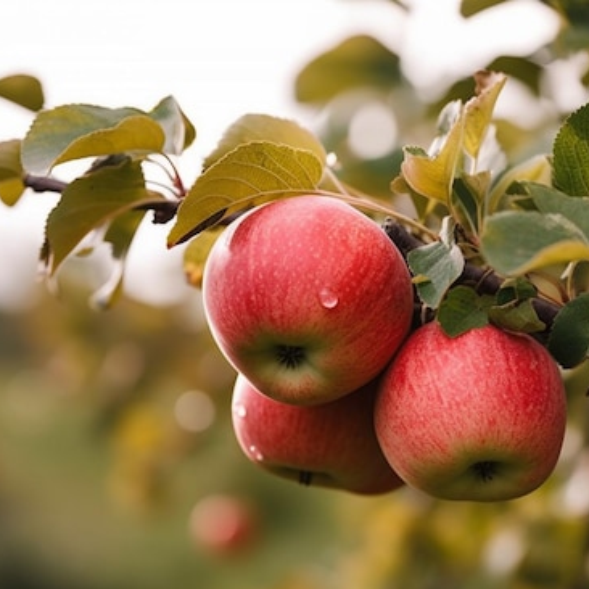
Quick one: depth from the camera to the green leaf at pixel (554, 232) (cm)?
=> 55.8 cm.
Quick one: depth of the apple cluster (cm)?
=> 64.0 cm.
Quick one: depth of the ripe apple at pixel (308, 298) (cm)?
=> 62.0 cm.
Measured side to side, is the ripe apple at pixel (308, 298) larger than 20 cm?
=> Nope.
